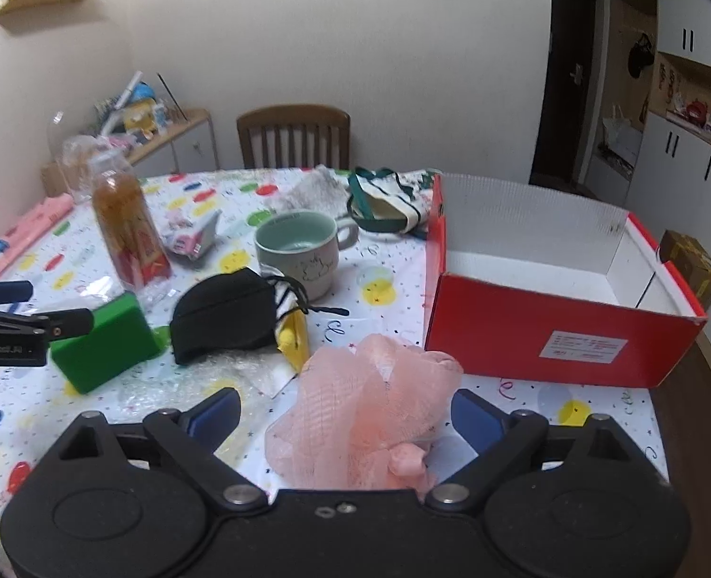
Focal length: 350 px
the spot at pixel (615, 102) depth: 1988mm
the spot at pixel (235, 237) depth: 492mm
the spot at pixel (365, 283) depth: 406mm
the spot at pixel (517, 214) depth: 406mm
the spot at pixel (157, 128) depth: 992mm
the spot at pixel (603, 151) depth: 2242mm
